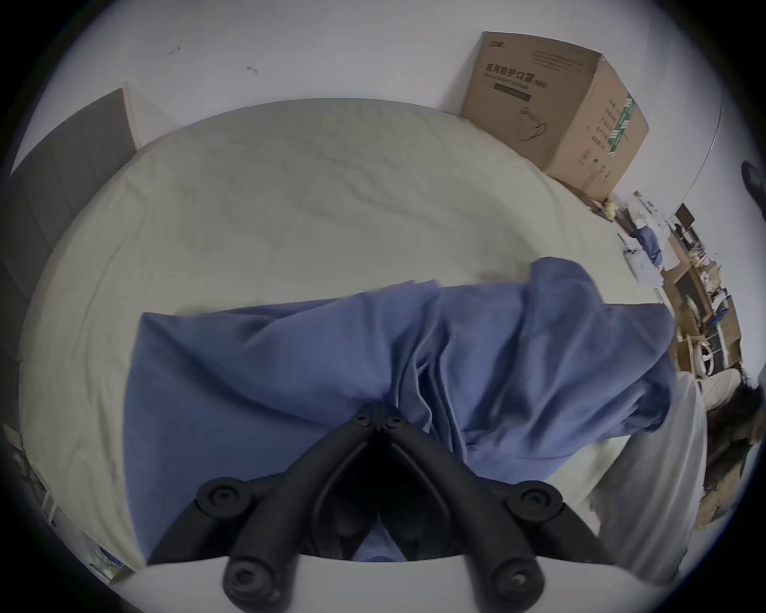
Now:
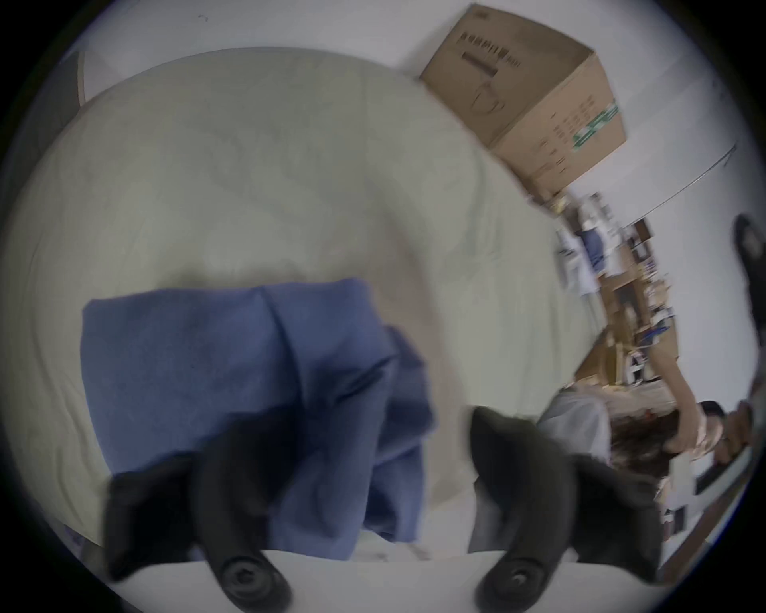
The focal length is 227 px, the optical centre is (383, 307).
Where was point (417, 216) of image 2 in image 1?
[529, 233]
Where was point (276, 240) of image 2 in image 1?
[445, 252]
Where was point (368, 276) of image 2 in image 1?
[520, 280]
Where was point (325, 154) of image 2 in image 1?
[444, 185]
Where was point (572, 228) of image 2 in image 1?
[627, 229]
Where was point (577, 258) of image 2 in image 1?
[640, 256]
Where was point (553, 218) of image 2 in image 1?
[612, 223]
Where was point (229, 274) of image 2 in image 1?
[415, 278]
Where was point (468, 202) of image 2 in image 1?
[554, 219]
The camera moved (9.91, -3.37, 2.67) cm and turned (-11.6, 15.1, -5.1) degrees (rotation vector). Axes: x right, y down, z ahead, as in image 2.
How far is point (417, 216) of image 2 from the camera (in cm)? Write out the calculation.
Match in image 1: (529, 233)
Lens distortion: too large to triangulate
Depth ≈ 25.1 cm
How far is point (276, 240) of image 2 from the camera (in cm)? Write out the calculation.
Match in image 1: (445, 252)
Lens distortion: too large to triangulate
Depth ≈ 17.0 cm
